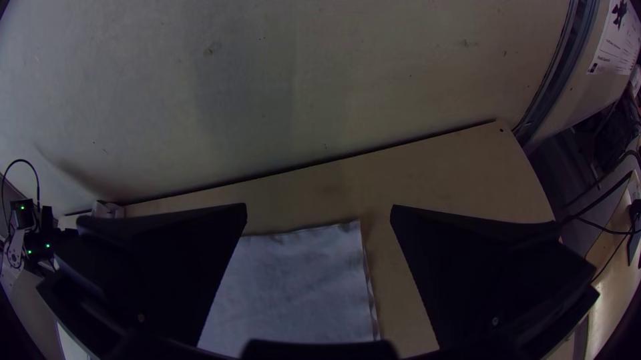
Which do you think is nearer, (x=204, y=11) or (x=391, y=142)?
(x=204, y=11)

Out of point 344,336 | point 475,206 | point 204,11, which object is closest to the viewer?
point 204,11

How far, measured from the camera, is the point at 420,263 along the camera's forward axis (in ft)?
0.25

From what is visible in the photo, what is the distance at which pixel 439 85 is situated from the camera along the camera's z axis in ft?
0.79

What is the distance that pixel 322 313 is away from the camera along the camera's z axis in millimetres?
199

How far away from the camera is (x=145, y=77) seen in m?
0.17

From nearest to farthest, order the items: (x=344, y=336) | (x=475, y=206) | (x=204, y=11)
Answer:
(x=204, y=11) → (x=344, y=336) → (x=475, y=206)

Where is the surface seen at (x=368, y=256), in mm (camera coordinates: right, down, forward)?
(54, 114, 229)

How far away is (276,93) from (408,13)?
150 mm

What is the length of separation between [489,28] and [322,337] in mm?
381

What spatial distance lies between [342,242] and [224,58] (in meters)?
0.22

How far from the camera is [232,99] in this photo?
0.22 metres

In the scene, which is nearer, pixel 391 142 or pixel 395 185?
pixel 395 185

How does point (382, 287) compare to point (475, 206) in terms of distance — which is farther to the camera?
point (475, 206)

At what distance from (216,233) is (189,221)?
0.02m

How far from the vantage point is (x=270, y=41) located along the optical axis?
0.17 meters

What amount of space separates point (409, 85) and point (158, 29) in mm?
257

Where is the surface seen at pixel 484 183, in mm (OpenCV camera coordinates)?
(218, 42, 245)

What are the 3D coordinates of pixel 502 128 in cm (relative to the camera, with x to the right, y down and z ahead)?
(29.6, -3.9, 28.4)

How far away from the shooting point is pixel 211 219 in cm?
7.6

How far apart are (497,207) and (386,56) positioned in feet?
0.76

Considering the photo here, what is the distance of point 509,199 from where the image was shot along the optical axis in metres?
0.22

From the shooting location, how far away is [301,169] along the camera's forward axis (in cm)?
30.4
